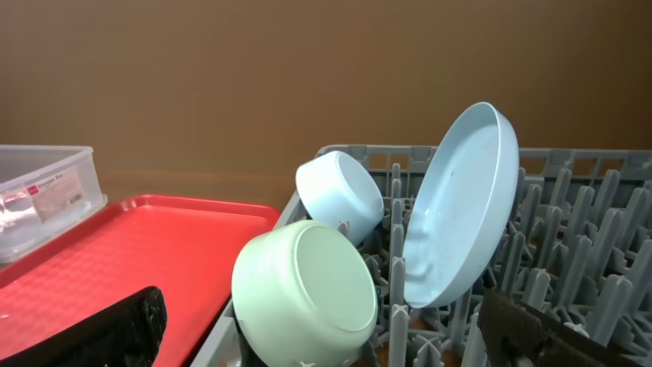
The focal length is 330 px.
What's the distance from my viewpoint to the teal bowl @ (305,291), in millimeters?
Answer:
Seen from the camera, the teal bowl @ (305,291) lies at a depth of 210 mm.
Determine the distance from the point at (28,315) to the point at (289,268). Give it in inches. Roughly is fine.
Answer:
Measured in 3D, the distance from the point at (28,315) to the point at (289,268) is 13 in.
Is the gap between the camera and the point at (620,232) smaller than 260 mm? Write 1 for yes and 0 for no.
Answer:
0
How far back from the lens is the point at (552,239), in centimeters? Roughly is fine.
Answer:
The point at (552,239) has a depth from the camera of 34 cm.
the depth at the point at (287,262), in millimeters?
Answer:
The distance between the lens and the point at (287,262) is 220 mm.
